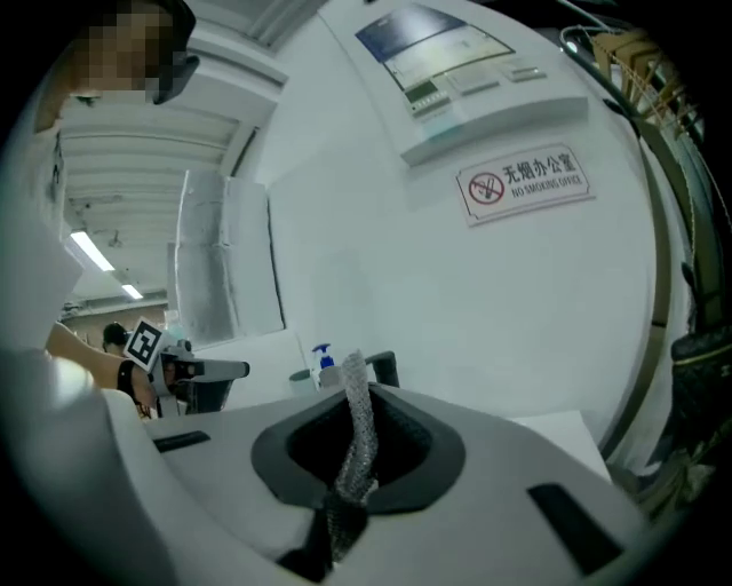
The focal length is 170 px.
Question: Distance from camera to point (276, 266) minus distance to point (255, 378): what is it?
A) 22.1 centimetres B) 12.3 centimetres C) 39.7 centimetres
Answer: A

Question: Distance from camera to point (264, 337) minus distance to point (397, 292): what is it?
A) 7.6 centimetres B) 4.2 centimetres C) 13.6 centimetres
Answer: C

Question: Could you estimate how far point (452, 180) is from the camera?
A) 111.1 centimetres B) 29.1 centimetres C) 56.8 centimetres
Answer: B

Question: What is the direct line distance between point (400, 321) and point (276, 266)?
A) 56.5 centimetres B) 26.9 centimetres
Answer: A

